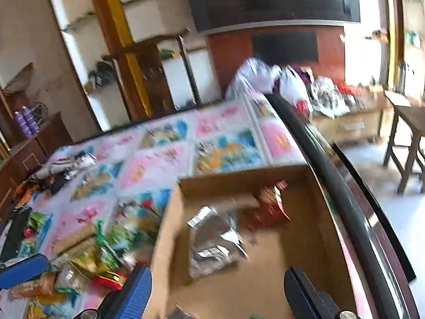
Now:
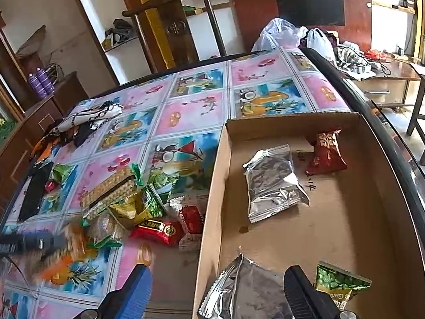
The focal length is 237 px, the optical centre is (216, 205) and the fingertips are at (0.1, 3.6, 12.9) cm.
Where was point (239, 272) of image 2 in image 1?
out of view
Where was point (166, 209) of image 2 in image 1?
[123, 262]
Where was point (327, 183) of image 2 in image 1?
[270, 237]
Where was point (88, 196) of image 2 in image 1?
[59, 245]
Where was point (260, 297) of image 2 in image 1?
out of view
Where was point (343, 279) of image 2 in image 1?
out of view
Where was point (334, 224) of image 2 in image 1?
[271, 279]
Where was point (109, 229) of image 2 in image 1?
[70, 280]
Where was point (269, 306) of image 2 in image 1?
out of view
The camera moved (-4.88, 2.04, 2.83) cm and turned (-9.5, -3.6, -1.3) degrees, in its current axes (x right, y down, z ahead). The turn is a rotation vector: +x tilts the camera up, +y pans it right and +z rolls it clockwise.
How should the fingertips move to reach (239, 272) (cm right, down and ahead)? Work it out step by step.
Match in image 1: out of view, so can't triangulate
Depth ~ 20.7 cm
Right of the camera = (x - centre x) * depth / focal length = (239 - 216) * 20.7 / 237 = 2.0 cm
Down from the camera = (y - centre y) * depth / focal length = (272 - 205) * 20.7 / 237 = 5.9 cm
From the fingertips = (right, down, depth) - fingertips = (2.0, 5.9, 20.7) - (0.1, 3.6, 12.9) = (1.9, 2.3, 7.8) cm
Between the fingers? no
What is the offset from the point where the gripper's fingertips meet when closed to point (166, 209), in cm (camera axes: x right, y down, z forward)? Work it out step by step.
Match in image 1: (123, 262)
Lens distortion: too large to triangulate
Depth ~ 28.8 cm
Right of the camera = (x - centre x) * depth / focal length = (166 - 216) * 28.8 / 237 = -6.1 cm
Down from the camera = (y - centre y) * depth / focal length = (209 - 205) * 28.8 / 237 = 0.5 cm
From the fingertips = (right, down, depth) - fingertips = (-6.1, 0.5, 28.8) - (0.1, 3.6, 12.9) = (-6.2, -3.1, 15.9) cm
Between the fingers? no
